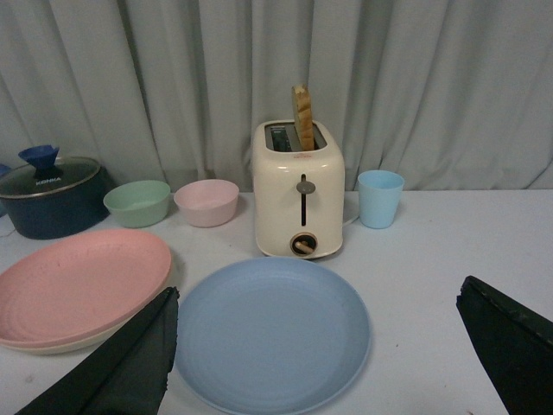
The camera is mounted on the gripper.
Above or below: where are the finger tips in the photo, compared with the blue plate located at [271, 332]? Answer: Above
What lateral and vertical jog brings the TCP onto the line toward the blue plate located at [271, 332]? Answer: Left: 0.015 m and down: 0.257 m
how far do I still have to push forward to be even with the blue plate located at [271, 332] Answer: 0.204 m
